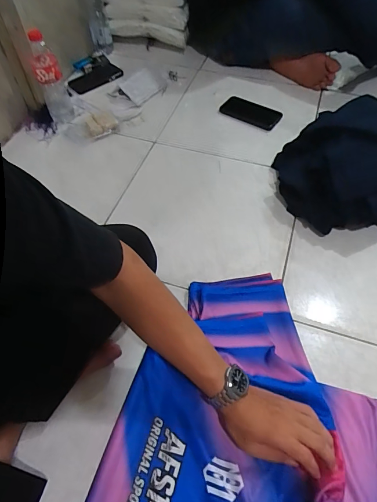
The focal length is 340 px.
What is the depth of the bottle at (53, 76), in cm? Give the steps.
Opposite edges: (33, 28), (65, 123)
True size across the line of sight ~ 25.6 cm
Apparent size = sqrt((65 - 33)**2 + (123 - 28)**2) = 100 px
Distance from the camera = focal length * true size / apparent size = 340 * 25.6 / 100 = 87.0 cm
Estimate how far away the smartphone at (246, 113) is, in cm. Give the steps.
Opposite edges: (223, 103), (277, 123)
True size across the line of sight ~ 16.7 cm
Apparent size = sqrt((277 - 223)**2 + (123 - 103)**2) = 58 px
Distance from the camera = focal length * true size / apparent size = 340 * 16.7 / 58 = 97.9 cm
